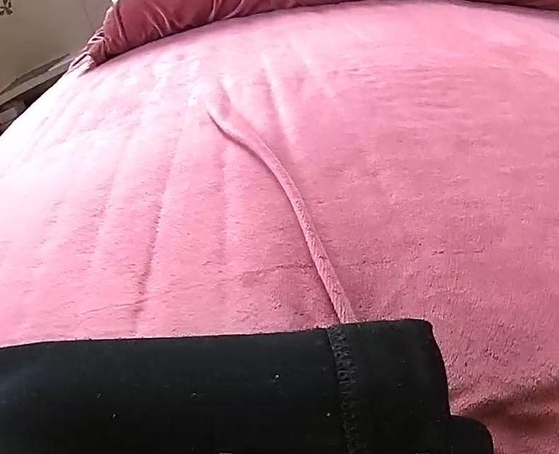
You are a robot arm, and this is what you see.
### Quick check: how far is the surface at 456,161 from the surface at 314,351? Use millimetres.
218 millimetres.

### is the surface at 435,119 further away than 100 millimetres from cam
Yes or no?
Yes.

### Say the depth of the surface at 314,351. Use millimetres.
128 millimetres.

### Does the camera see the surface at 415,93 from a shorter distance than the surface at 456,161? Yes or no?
No.

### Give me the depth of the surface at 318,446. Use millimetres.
111 millimetres.

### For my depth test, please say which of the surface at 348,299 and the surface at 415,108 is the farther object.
The surface at 415,108.

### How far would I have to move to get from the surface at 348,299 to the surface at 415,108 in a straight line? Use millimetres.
240 millimetres.

